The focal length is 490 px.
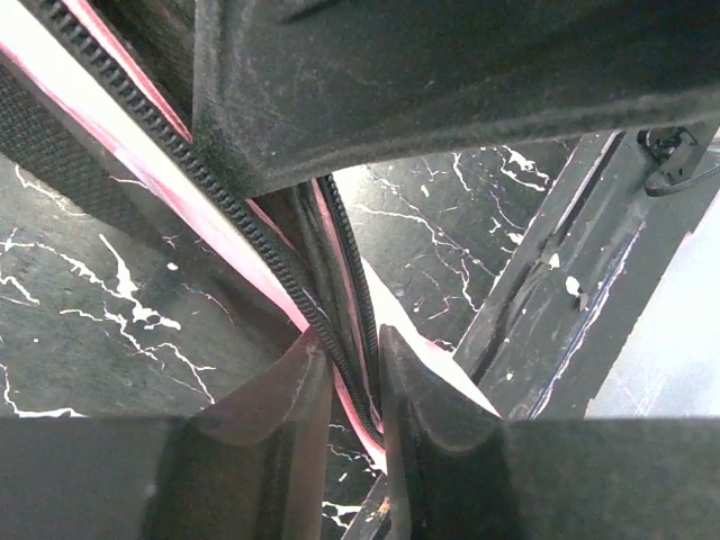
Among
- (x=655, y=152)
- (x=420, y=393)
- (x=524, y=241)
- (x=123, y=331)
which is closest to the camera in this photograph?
(x=420, y=393)

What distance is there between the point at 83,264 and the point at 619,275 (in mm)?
399

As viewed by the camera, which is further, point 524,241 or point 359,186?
point 524,241

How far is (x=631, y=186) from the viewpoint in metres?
0.406

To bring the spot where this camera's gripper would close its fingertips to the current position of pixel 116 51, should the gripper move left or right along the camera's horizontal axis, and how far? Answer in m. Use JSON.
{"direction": "left", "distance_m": 0.035}

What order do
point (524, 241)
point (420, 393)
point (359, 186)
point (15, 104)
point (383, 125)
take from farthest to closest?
point (524, 241), point (359, 186), point (15, 104), point (420, 393), point (383, 125)

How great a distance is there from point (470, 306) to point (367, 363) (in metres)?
0.244

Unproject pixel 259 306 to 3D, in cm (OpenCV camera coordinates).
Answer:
(-6.0, 2.2, 29.0)

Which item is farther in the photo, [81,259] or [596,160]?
[596,160]

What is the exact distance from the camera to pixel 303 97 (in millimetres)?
72

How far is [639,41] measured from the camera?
4.8cm

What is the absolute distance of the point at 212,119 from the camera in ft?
0.261

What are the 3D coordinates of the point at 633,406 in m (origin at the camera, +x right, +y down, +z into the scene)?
(0.254, 0.127, 0.447)

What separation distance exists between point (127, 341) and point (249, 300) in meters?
0.069

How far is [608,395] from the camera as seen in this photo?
430 millimetres

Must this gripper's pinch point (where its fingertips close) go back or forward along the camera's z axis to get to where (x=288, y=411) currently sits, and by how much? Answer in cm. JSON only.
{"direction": "back", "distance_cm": 6.9}

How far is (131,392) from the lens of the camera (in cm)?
26.8

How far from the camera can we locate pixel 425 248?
0.332 m

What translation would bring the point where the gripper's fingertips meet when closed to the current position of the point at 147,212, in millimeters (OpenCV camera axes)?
(-111, -50, 110)

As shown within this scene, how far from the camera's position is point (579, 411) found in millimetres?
418

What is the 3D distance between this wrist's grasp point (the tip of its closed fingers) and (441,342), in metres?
0.211

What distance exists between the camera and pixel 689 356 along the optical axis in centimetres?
47.1

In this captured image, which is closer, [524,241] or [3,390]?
[3,390]

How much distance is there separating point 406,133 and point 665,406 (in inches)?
20.41

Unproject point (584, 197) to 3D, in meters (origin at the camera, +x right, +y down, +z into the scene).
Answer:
(0.179, -0.058, 0.387)

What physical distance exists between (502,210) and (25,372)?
0.309 m
